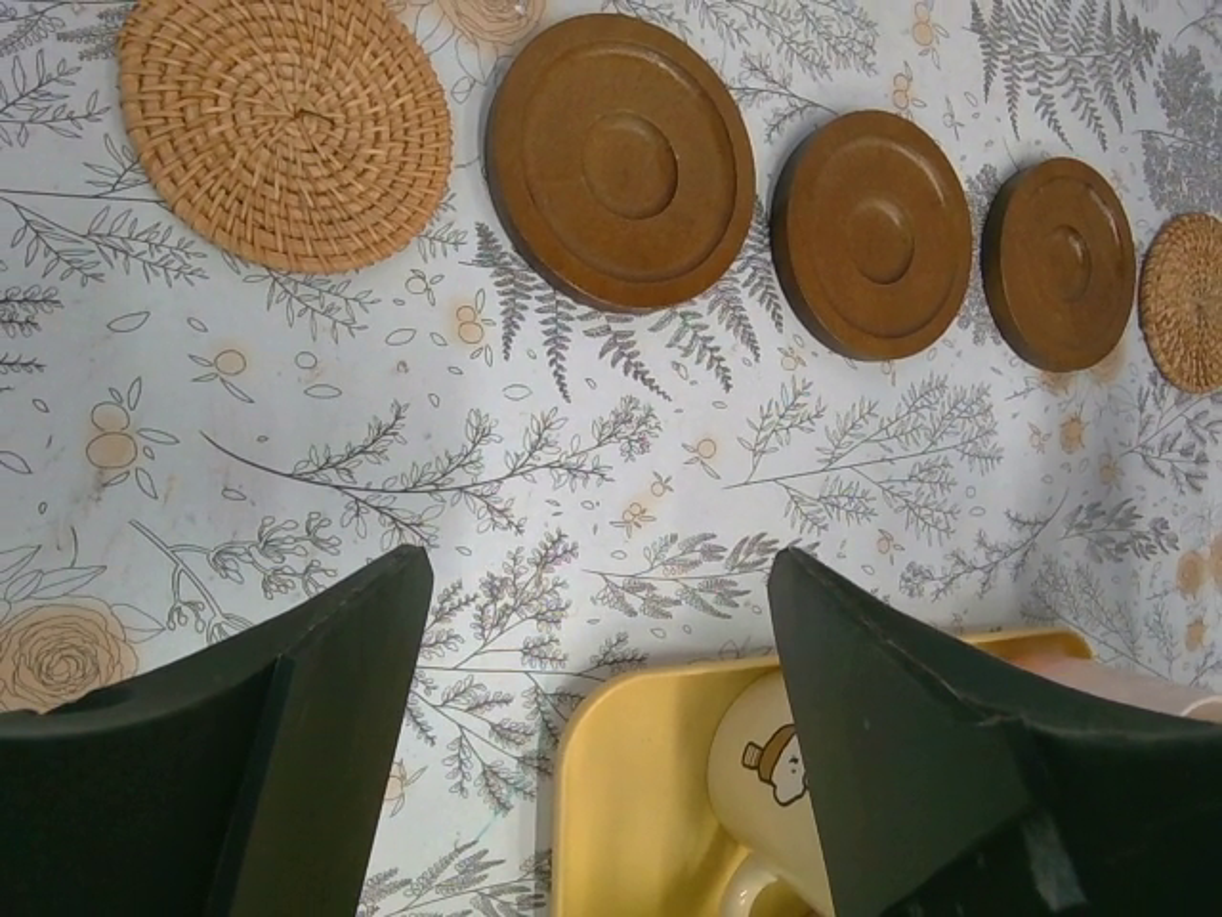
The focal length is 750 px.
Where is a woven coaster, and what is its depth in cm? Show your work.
Position in the image: (289, 125)
Edges: (128, 136), (449, 136)
Span in the image = 449 - 128 = 321 px
True span: about 9.4 cm
Distance from the camera = focal length * true span / span in the image = 750 * 9.4 / 321 = 22.0 cm
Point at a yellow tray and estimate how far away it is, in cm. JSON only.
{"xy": [631, 805], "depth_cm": 29.2}
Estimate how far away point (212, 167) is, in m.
0.222
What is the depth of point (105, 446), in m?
0.218
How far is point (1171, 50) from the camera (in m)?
0.431
